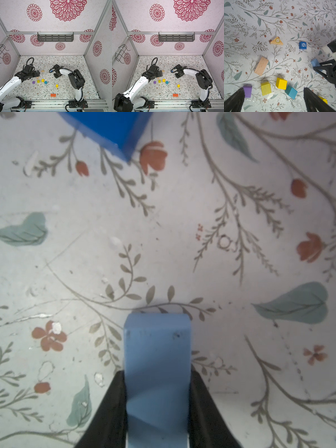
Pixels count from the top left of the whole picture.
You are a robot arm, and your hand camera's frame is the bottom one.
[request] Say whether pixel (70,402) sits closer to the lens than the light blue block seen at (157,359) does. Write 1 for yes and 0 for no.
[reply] 0
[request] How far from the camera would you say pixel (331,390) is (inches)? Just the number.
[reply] 4.0
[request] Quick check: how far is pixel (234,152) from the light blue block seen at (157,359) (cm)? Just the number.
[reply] 8.6
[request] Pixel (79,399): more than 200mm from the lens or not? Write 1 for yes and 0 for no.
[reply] 0
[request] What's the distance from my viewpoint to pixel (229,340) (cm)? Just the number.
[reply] 9.5
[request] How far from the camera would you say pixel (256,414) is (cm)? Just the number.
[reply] 10.4
